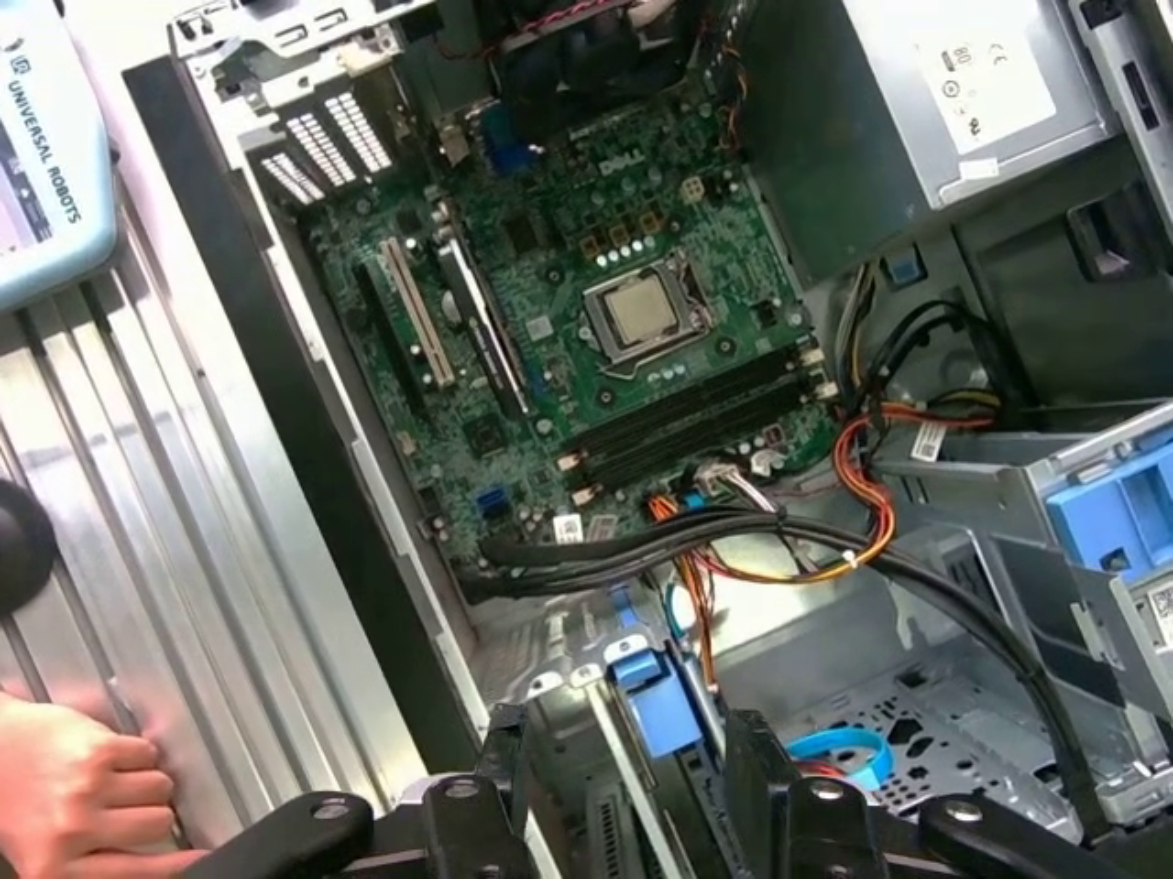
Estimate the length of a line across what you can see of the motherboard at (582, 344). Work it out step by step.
Actual size ≈ 22.9 cm
Endpoints: (487, 108), (643, 497)
Size in the image = √((643 - 487)² + (497 - 108)²) = 419 px
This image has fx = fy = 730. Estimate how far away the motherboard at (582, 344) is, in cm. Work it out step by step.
Distance from the camera = focal length · actual size / size in the image = 730 · 22.9 / 419 = 39.9 cm
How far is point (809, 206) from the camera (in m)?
0.380
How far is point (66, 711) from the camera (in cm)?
40.9
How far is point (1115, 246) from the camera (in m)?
0.285
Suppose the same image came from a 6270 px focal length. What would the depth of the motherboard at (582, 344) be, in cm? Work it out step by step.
Distance from the camera = focal length · actual size / size in the image = 6270 · 22.9 / 419 = 342.7 cm
